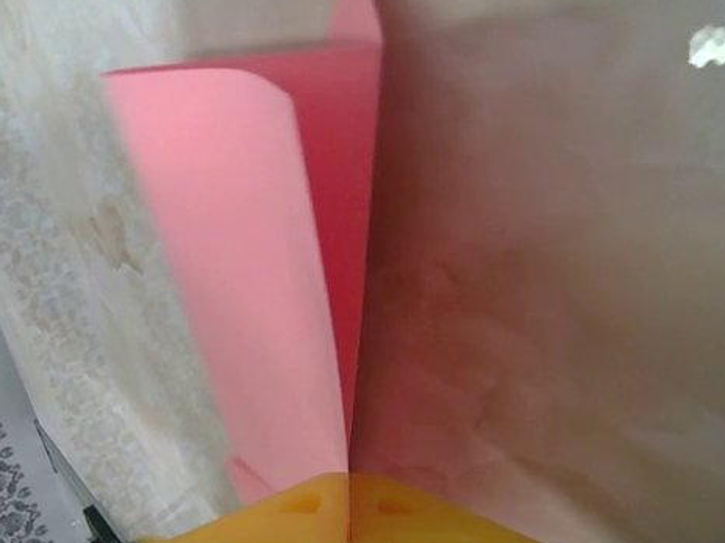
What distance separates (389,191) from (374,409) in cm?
4.8

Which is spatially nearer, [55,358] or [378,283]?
[378,283]

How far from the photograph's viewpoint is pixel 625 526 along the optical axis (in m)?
0.084

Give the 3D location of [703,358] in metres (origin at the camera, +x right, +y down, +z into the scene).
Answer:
(0.037, 0.009, 0.067)

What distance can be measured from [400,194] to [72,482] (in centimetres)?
64.9

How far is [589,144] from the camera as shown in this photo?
69 millimetres

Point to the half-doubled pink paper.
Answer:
(258,281)

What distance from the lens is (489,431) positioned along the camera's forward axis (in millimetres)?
98

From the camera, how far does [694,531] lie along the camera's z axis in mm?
76

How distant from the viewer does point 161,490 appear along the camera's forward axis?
0.996 feet

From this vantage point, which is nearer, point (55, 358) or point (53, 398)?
point (55, 358)

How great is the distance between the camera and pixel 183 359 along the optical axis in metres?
0.203

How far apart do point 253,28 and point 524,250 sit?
6.3 cm

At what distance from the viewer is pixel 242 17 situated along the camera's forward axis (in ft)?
0.361

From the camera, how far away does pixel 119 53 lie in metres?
0.156

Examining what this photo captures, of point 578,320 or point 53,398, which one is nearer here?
point 578,320

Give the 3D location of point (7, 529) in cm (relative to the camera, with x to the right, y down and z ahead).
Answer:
(-42.3, 30.8, 71.5)

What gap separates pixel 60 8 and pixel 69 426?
39.6cm
